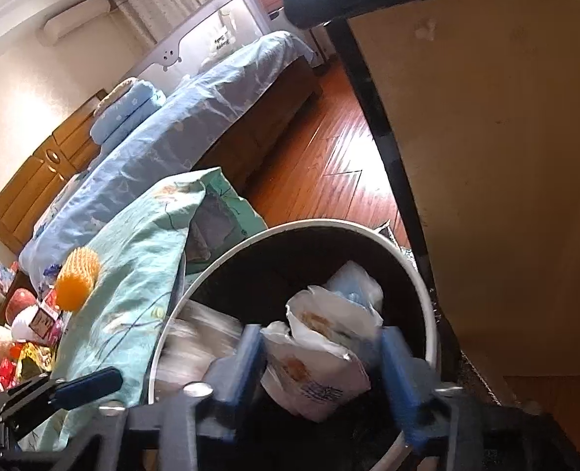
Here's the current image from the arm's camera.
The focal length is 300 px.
Query: Looking at this photo, would you say the point at x=430, y=212 is nearer to the camera than the printed wrapper located at x=316, y=360? (yes/no)
Result: no
Query: Does the camera see the point at x=501, y=182 from a shorter distance than the point at x=193, y=110? (yes/no)
Result: yes
Query: Which lies at a shorter distance from the camera: the point at x=202, y=189 or the point at x=165, y=288?
Result: point at x=165, y=288
Query: The point at x=554, y=404 and the point at x=552, y=110: which is further from the camera?
Result: point at x=554, y=404
Query: What's the distance between the point at x=552, y=110 and the point at x=554, y=404? (in cm) Leave out the unit.
Result: 55.5
